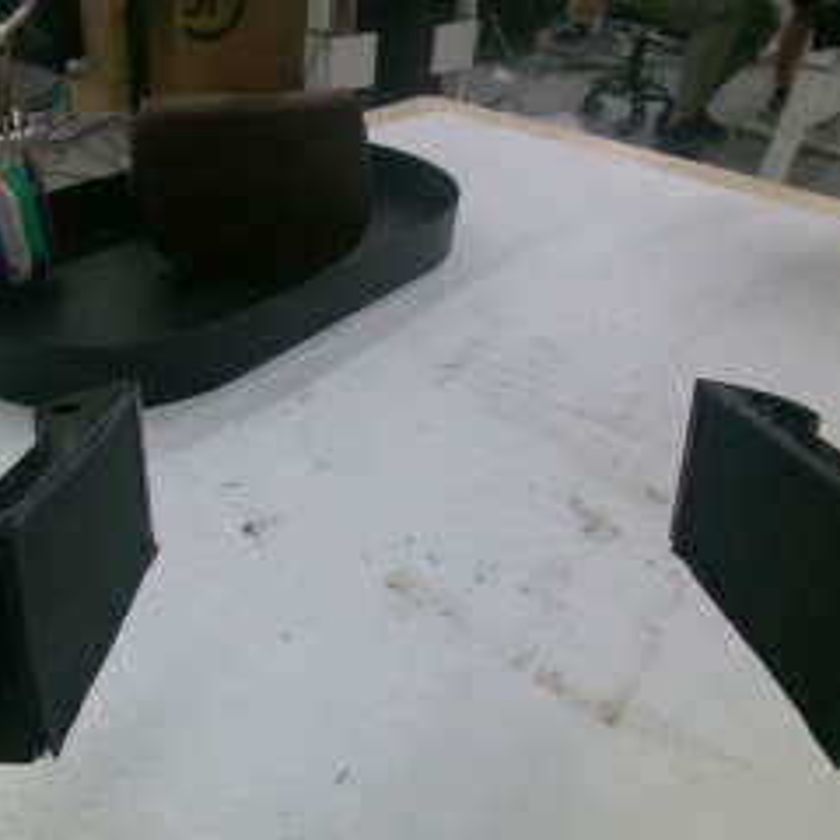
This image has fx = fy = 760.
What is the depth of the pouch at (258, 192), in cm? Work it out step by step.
Physical size ≈ 11.2 cm
Endpoints: (135, 197), (373, 188)
Apparent size = sqrt((373 - 135)^2 + (197 - 188)^2) = 238 px
Distance = focal length * physical size / apparent size = 760 * 11.2 / 238 = 35.8 cm
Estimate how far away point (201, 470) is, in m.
0.268
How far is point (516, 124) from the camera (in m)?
0.673
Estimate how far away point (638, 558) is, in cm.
24.8
